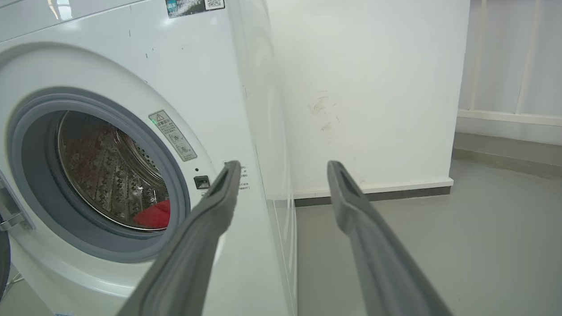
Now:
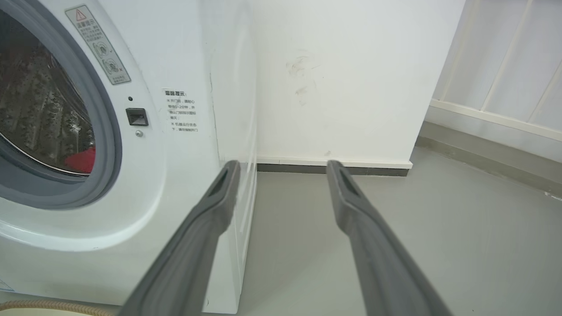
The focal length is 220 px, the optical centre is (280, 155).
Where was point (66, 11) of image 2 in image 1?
[149, 116]
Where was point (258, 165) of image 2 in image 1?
[295, 200]
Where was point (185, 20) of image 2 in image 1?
[236, 112]
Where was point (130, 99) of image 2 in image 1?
[197, 169]
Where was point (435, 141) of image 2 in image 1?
[474, 152]
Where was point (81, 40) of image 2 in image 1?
[160, 133]
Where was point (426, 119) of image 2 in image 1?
[459, 131]
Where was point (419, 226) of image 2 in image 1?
[472, 247]
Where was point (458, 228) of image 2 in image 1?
[516, 243]
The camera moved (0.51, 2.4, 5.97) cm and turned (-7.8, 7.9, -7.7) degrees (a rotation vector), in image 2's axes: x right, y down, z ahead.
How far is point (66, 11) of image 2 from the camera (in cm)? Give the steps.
Same point in image 1: (149, 116)
Lens distortion: too large to triangulate
Estimated depth ≈ 21.3 cm
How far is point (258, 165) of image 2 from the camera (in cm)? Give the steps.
Same point in image 1: (295, 200)
Lens distortion: small
Without the rotation = (295, 200) rotated by (7.8, -7.9, 7.7) degrees = (261, 169)
Parallax in y = 169 − 165 = 4 px, too small to triangulate
Estimated depth ≈ 102.0 cm
